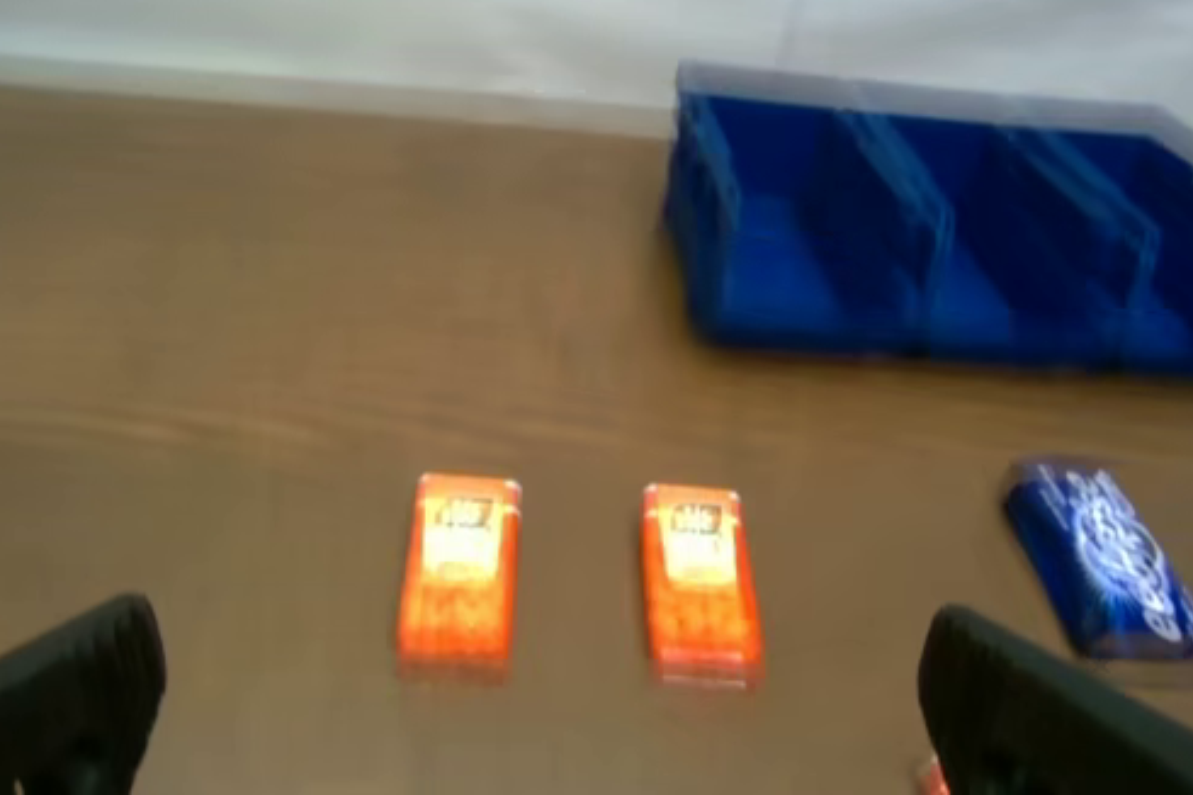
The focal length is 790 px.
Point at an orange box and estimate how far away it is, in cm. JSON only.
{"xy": [700, 601], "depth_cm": 27.1}
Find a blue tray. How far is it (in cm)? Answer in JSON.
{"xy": [820, 222], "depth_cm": 46.1}
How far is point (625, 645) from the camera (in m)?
0.270
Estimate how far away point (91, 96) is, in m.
0.537
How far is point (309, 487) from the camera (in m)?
0.309
